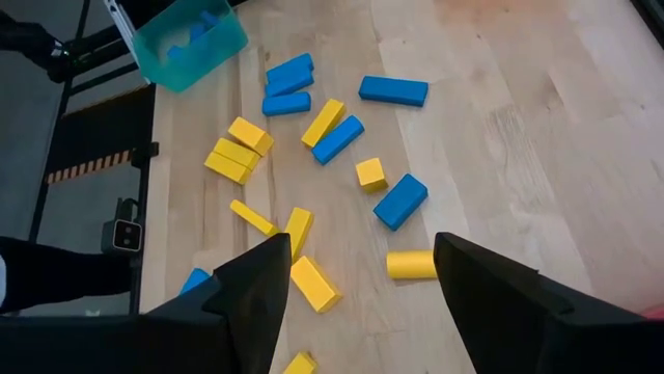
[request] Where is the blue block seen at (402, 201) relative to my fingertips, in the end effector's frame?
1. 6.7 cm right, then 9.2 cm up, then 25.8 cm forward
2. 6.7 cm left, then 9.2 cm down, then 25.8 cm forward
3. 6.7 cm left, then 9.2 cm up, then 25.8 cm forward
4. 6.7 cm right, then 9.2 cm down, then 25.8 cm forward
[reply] 4.
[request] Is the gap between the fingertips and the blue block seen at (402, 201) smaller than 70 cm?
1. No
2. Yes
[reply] 2.
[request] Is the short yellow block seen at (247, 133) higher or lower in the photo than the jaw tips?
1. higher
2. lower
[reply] 1.
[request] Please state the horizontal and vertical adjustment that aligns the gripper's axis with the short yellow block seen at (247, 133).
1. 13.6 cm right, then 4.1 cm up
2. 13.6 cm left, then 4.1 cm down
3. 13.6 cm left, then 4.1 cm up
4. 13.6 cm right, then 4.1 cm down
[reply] 2.
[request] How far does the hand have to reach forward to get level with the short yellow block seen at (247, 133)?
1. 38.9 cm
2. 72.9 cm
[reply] 1.
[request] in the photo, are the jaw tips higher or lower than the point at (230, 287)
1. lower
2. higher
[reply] 2.
